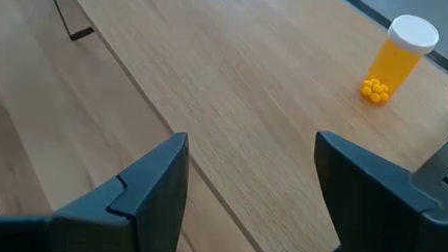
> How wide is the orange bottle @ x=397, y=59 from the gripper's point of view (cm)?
Approximately 2.2 cm.
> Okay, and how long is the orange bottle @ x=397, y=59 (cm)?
6.3 cm, roughly.
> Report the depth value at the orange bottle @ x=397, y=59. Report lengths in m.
I'd say 0.202 m.
